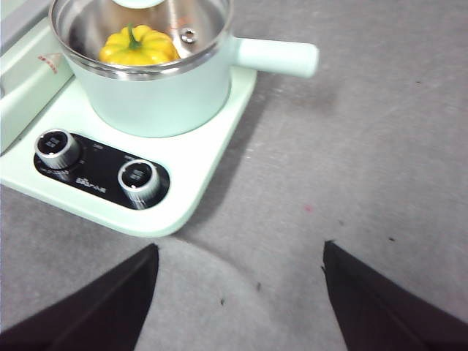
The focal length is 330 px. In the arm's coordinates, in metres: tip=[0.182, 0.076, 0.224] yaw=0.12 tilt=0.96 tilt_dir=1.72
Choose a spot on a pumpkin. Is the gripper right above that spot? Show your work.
Pumpkin: pixel (139, 45)
Where the gripper would land: (244, 335)
Gap right in the image ≈ -0.102 m
Gap up in the image ≈ 0.236 m
Image right, in the arm's axes = (cos(yaw), sin(yaw)) = (cos(0.12), sin(0.12)) = (0.993, 0.120)
Image up, in the arm's axes = (-sin(yaw), cos(yaw)) = (-0.120, 0.993)
Move = gap right × image right + gap up × image up = -0.102 × (0.993, 0.120) + 0.236 × (-0.120, 0.993) = (-0.130, 0.222) m
New position = tip + move = (0.182, 0.076) + (-0.130, 0.222) = (0.052, 0.298) m
Distance to move = √((-0.130)² + 0.222²) = 0.257 m
Lined up (within 0.02 m)? 0.257 ≥ 0.02, so no
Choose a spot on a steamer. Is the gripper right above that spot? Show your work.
Steamer: pixel (153, 98)
Where the gripper would land: (244, 335)
Gap right in the image ≈ -0.078 m
Gap up in the image ≈ 0.165 m
Image right, in the arm's axes = (cos(yaw), sin(yaw)) = (cos(0.12), sin(0.12)) = (0.993, 0.120)
Image up, in the arm's axes = (-sin(yaw), cos(yaw)) = (-0.120, 0.993)
Move = gap right × image right + gap up × image up = -0.078 × (0.993, 0.120) + 0.165 × (-0.120, 0.993) = (-0.097, 0.154) m
New position = tip + move = (0.182, 0.076) + (-0.097, 0.154) = (0.085, 0.230) m
Distance to move = √((-0.097)² + 0.154²) = 0.182 m
Lined up (within 0.02 m)? 0.182 ≥ 0.02, so no
